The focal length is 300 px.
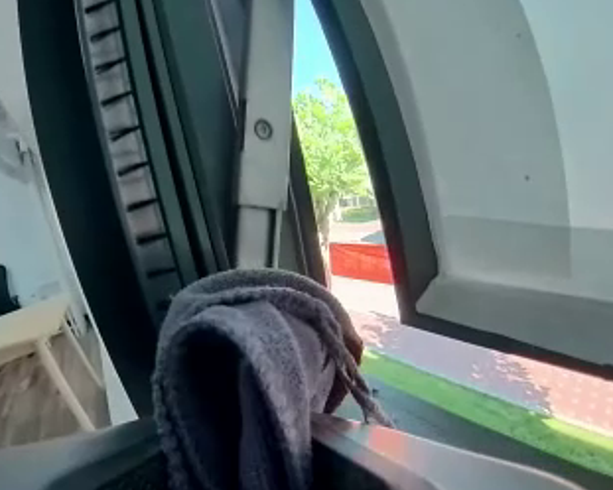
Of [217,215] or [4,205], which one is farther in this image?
[4,205]

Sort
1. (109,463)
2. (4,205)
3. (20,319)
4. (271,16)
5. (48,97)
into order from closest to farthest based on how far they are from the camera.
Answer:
1. (109,463)
2. (48,97)
3. (271,16)
4. (20,319)
5. (4,205)

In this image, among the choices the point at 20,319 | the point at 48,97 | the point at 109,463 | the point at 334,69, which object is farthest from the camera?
the point at 20,319

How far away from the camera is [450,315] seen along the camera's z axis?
0.625 ft

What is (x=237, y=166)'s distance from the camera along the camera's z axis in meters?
0.141

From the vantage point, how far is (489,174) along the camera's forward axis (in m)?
0.175

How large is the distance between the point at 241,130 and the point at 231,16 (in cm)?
9.1

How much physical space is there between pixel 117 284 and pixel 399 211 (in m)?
0.165

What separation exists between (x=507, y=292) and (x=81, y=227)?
0.831ft

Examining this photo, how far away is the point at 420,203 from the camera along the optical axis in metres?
0.201

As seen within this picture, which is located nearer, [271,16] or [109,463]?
[109,463]

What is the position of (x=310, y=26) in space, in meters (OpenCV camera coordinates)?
(0.006, -0.132, 0.162)

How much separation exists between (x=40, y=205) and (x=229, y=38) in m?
3.547

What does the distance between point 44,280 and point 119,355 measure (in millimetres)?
3628

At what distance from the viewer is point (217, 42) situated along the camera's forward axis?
0.504 ft

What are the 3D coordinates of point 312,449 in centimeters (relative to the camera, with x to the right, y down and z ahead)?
(0.3, 6.0, 7.7)

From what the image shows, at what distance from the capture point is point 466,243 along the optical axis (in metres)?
0.203

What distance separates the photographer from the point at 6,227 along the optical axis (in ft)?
7.202

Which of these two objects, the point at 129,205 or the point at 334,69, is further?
the point at 334,69

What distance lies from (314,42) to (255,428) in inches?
7.84

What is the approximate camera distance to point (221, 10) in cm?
15.7

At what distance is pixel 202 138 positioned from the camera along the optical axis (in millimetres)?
114

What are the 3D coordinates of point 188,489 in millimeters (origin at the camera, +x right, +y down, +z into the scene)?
(-33, 73, 67)
